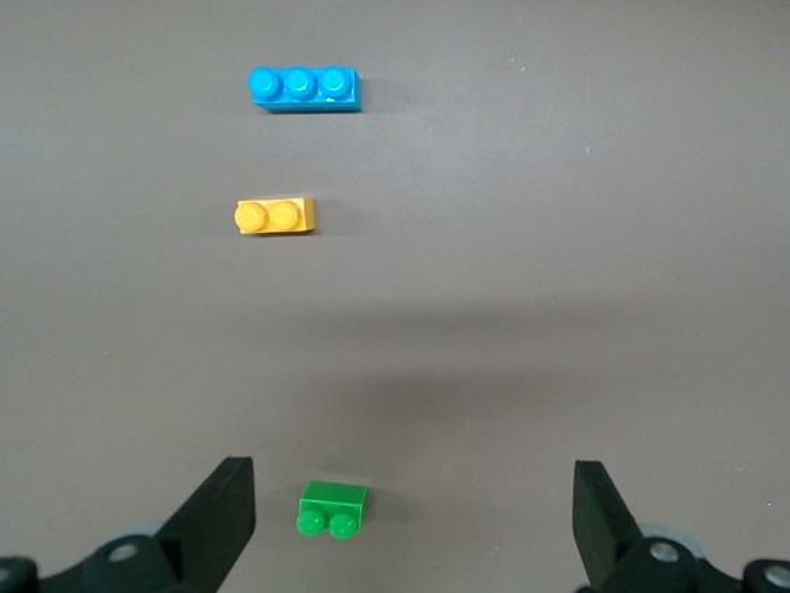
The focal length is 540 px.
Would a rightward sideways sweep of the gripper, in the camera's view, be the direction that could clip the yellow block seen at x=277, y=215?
No
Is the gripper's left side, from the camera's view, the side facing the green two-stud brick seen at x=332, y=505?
Yes
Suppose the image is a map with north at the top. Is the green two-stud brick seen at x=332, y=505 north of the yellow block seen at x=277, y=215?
No
